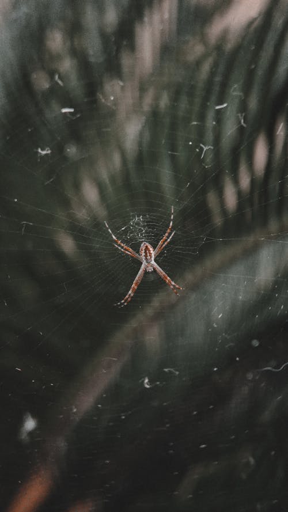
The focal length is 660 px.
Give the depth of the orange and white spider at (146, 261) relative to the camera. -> 24.3 cm
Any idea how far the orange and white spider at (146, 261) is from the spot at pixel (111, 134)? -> 5.9 cm
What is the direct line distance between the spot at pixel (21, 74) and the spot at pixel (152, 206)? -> 5.8 cm
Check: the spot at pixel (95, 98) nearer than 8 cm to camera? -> no
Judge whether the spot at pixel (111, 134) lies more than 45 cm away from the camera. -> no
